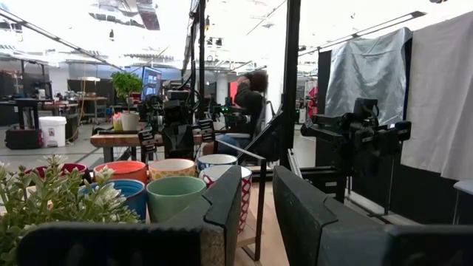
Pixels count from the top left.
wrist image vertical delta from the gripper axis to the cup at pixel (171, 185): down by 143 millimeters
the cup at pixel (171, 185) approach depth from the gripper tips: 222 millimeters
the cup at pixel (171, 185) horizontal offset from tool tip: left by 113 millimeters
